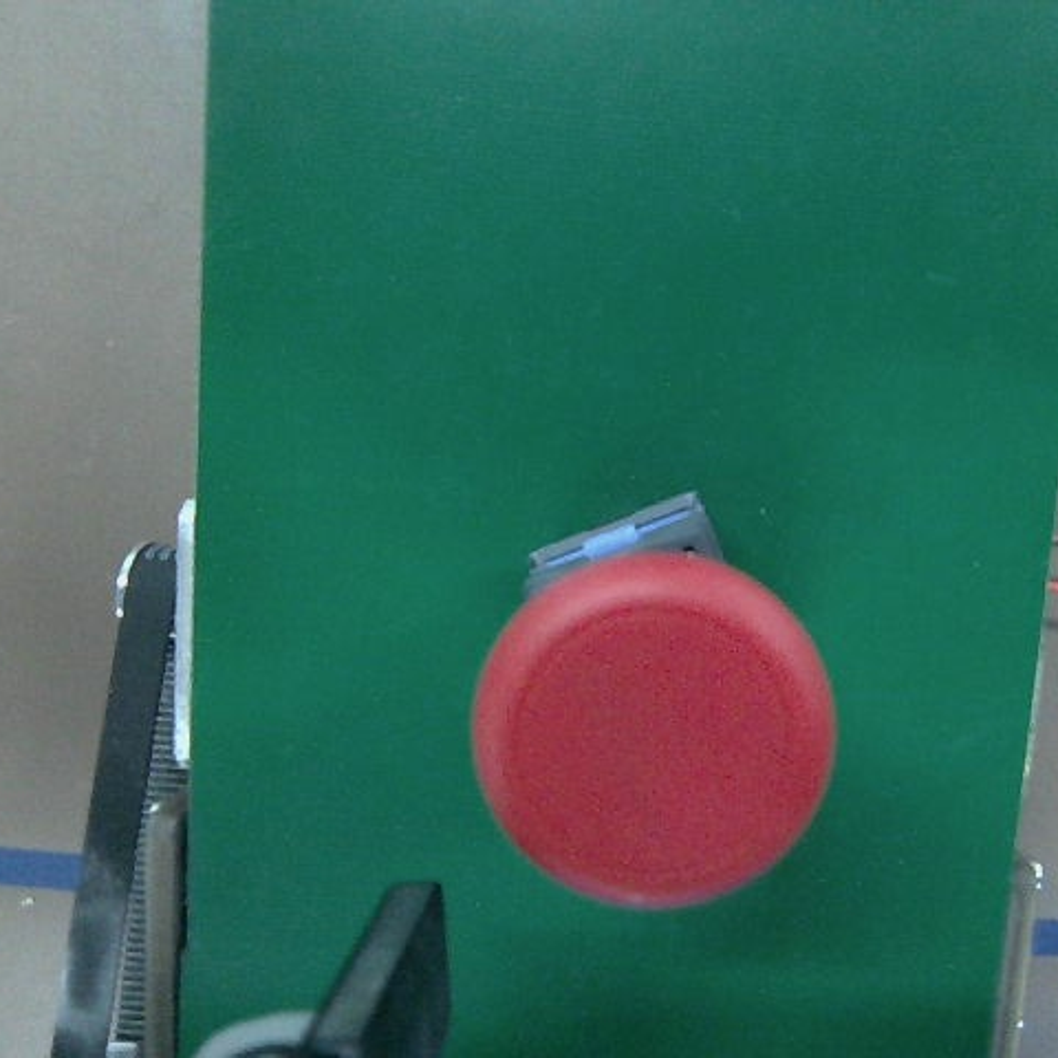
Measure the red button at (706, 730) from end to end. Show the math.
Physical size ~ 4.9 cm
Edges: (474, 730), (834, 730)
Apparent size = 834 - 474 = 360 px
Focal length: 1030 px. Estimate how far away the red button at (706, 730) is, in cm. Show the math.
Depth = focal length * physical size / apparent size = 1030 * 4.9 / 360 = 14.0 cm
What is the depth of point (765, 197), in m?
0.17
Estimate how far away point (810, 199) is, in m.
0.17
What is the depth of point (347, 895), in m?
0.18
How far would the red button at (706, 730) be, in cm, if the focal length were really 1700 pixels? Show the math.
Depth = focal length * physical size / apparent size = 1700 * 4.9 / 360 = 23.1 cm
